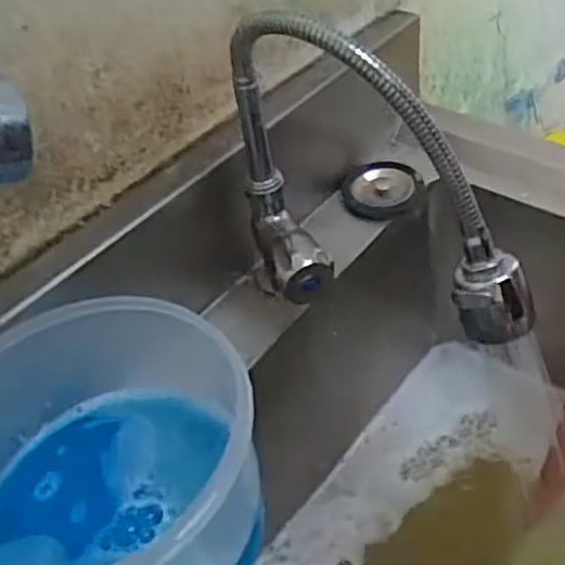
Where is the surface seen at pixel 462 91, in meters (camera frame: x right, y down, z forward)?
(0.236, -0.250, 0.899)

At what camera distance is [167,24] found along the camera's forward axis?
50.5 centimetres

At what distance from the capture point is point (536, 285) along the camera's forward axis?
766 millimetres

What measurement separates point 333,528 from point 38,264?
39.7 centimetres

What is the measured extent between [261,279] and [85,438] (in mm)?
191

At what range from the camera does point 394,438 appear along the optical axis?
2.549ft

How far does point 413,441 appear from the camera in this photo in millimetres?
771

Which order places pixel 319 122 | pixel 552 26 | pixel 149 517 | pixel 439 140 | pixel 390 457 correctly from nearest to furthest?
pixel 439 140, pixel 149 517, pixel 319 122, pixel 390 457, pixel 552 26

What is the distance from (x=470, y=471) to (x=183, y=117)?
456mm

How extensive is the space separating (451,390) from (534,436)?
0.104 metres

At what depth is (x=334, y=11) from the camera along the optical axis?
625 millimetres

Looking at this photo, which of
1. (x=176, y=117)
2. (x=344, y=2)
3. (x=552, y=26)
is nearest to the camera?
(x=176, y=117)

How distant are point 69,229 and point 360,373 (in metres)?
0.392

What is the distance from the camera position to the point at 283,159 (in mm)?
692

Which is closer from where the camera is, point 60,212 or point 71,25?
point 71,25

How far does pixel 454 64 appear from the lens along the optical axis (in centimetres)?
85.7

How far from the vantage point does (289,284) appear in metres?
0.528

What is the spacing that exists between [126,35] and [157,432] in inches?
10.40

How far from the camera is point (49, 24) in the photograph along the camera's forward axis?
0.437m

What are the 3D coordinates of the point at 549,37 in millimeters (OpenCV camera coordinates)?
(423, -388, 1061)

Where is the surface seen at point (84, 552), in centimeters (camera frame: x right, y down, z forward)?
(-10.9, 15.0, 45.0)

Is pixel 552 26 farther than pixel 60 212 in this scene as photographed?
Yes

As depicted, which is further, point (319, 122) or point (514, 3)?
point (514, 3)
